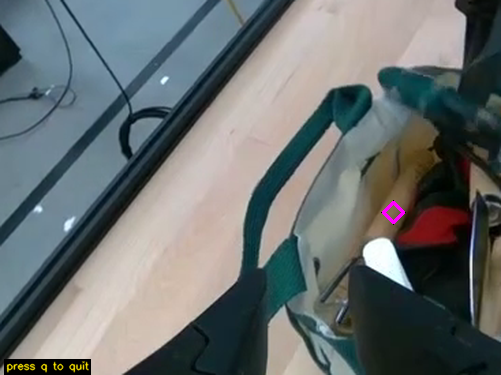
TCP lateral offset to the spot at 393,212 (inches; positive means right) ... 2.3
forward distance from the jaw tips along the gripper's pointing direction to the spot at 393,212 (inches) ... 4.7
